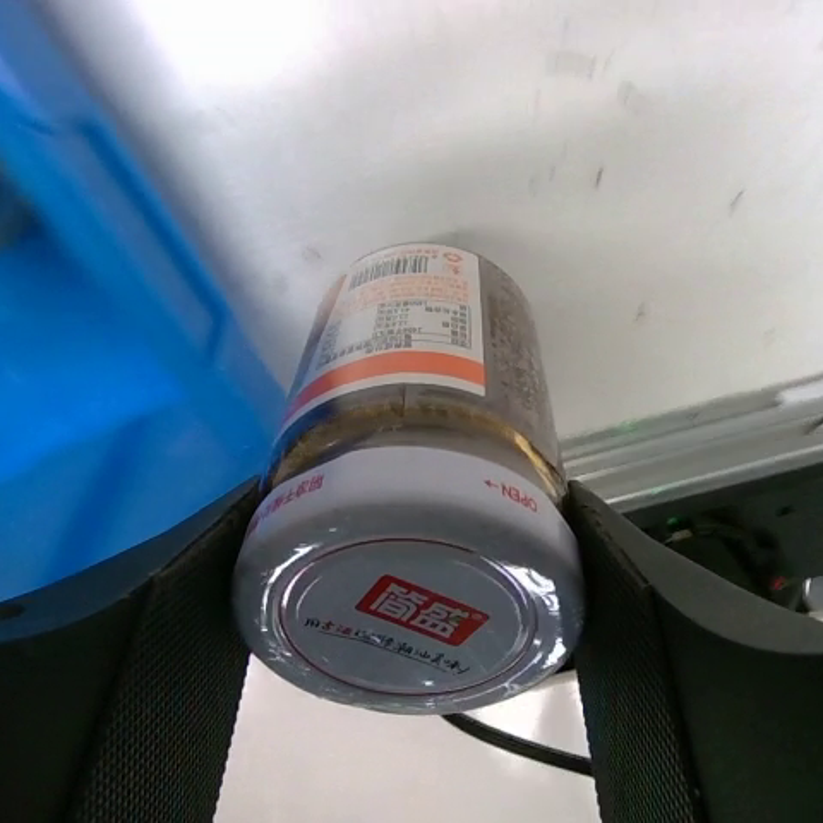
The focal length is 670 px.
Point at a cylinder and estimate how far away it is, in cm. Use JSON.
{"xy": [408, 582], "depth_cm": 10.6}
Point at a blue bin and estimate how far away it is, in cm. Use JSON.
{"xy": [86, 393], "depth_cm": 24.8}
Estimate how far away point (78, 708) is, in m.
0.069
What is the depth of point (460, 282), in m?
0.160
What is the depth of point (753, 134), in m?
0.219
